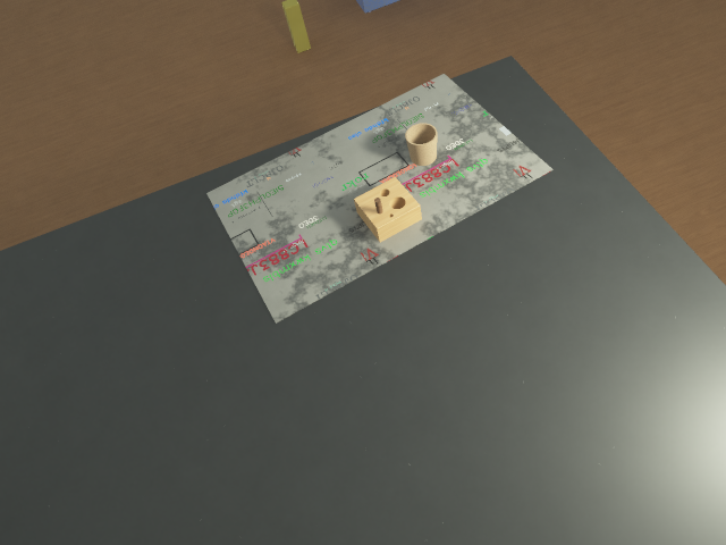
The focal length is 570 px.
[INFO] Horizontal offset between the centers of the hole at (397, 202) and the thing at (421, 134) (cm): 12.6
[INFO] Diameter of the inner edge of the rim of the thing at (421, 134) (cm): 4.4
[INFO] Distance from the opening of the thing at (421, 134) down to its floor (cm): 3.9
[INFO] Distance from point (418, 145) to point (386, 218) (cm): 13.4
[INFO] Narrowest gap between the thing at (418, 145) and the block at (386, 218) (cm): 5.6
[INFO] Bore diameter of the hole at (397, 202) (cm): 2.3
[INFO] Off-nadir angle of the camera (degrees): 35
